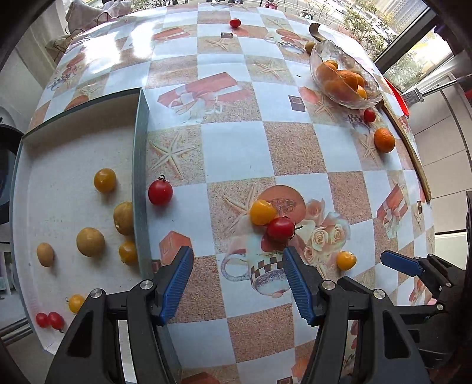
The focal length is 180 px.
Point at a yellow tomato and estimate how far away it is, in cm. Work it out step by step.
Pixel: (262, 212)
Endpoints: (251, 223), (271, 203)
Size in the image = √((271 - 251)² + (223 - 203)²) = 28 px
Actual size ≈ 2.3 cm
Depth = focal length · actual size / size in the image = 180 · 2.3 / 28 = 14.8 cm
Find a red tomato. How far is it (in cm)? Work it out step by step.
Pixel: (160, 192)
Endpoints: (151, 182), (169, 202)
Size in the image = √((169 - 151)² + (202 - 182)²) = 27 px
Actual size ≈ 2.2 cm
Depth = focal length · actual size / size in the image = 180 · 2.2 / 27 = 14.7 cm
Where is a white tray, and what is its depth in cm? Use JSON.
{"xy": [138, 154], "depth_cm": 13.0}
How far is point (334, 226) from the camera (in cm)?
17.7
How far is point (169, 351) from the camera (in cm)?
11.5
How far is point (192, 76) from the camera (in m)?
0.181
